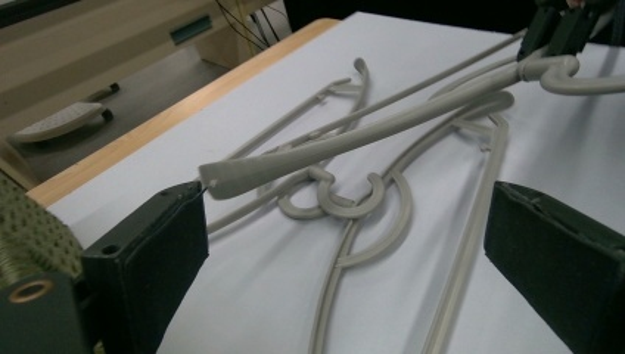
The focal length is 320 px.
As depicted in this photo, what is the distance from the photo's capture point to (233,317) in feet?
0.819

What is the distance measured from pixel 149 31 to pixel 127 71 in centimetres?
18.6

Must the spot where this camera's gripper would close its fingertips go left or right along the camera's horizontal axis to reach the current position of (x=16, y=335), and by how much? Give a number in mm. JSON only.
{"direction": "left", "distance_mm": 55}

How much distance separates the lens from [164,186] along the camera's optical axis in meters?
0.369

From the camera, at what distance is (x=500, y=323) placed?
0.218 metres

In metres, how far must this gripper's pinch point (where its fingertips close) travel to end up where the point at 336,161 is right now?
0.245

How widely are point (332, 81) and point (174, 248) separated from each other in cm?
43.6

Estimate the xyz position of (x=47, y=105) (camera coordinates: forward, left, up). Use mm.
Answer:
(1142, 952, 254)

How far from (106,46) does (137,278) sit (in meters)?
1.461

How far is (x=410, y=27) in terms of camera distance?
56.8cm

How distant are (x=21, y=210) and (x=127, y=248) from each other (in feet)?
0.916

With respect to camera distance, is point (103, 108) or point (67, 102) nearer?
point (67, 102)

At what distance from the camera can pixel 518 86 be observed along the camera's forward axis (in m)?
0.400

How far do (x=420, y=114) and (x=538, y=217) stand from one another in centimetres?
12.5

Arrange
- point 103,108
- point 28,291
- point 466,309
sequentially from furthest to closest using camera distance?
point 103,108, point 466,309, point 28,291

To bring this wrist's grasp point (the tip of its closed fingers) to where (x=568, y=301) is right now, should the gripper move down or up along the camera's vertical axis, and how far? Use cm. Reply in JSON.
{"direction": "down", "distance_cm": 2.0}

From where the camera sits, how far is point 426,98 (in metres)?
0.415

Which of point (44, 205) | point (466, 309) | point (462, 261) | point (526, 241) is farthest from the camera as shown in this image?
point (44, 205)

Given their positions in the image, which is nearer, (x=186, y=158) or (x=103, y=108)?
(x=186, y=158)

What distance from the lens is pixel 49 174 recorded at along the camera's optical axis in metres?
1.400

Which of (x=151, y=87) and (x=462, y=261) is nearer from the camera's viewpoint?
(x=462, y=261)

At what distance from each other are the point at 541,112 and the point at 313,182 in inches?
10.67

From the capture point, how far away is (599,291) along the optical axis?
6.1 cm

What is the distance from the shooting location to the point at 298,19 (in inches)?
53.30

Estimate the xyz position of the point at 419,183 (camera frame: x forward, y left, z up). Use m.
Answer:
(0.316, -0.107, -0.008)

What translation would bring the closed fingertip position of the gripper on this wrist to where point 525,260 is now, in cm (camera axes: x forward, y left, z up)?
(-3.3, -4.3, -1.4)

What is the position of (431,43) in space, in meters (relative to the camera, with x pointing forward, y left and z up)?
(0.515, -0.194, 0.215)
